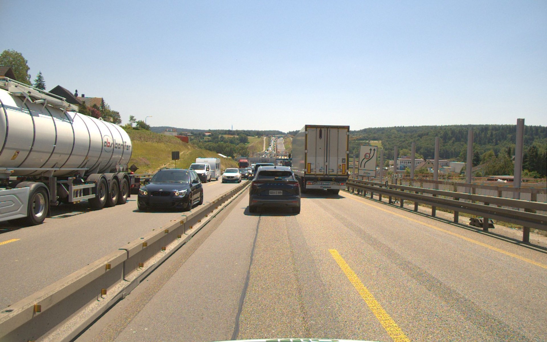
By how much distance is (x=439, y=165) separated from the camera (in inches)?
1179

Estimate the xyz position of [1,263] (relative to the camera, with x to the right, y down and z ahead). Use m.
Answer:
(-4.31, 1.42, 7.18)

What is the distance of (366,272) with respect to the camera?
698 centimetres

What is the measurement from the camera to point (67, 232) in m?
10.7

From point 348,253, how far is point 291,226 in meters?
4.15

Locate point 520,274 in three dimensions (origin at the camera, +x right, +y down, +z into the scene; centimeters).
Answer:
(372, 155, 707)

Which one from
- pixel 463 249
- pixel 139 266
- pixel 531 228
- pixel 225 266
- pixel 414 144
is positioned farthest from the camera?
pixel 414 144

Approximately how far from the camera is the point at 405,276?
22.0 feet

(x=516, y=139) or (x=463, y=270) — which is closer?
(x=463, y=270)

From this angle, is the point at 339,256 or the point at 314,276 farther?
the point at 339,256

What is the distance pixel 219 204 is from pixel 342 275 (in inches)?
420

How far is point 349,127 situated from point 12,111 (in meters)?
18.7

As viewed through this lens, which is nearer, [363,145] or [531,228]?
[531,228]

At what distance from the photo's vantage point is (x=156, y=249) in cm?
713

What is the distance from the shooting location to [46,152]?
12699mm

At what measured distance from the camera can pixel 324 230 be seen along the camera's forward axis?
37.9 feet

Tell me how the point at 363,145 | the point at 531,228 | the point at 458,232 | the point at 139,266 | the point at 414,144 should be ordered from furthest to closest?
the point at 414,144, the point at 363,145, the point at 458,232, the point at 531,228, the point at 139,266

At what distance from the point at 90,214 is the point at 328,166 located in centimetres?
1478

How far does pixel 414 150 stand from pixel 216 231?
26823 mm

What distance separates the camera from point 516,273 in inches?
277

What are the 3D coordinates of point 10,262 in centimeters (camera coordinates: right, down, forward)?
(-422, 143, 728)

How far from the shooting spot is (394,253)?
8.59 m

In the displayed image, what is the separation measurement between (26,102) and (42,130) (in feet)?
2.60
